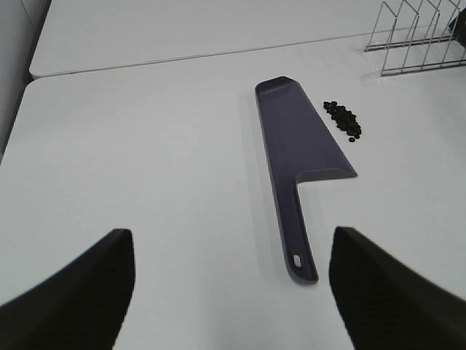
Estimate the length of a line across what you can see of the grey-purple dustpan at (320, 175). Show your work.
True span ≈ 11.6 cm
Opposite edges: (272, 184), (353, 169)
Span in pixels = √((353 − 272)² + (184 − 169)²) = 82 px
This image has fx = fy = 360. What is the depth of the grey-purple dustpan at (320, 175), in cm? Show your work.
Depth = focal length × true span / span in pixels = 360 × 11.6 / 82 = 50.9 cm
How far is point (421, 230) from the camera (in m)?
0.437
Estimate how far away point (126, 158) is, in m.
0.533
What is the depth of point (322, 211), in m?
0.460
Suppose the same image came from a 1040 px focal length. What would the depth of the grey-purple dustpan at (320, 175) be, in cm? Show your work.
Depth = focal length × true span / span in pixels = 1040 × 11.6 / 82 = 147.1 cm
